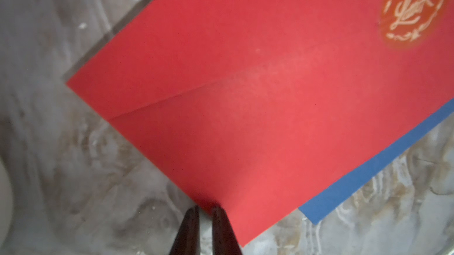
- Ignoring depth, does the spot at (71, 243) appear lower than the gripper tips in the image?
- Yes.
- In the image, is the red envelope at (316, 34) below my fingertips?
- No.
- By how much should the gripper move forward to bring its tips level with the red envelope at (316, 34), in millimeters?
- That'd be 15 mm.
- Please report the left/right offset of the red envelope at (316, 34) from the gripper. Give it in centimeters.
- For the red envelope at (316, 34): 4.1 cm to the right.
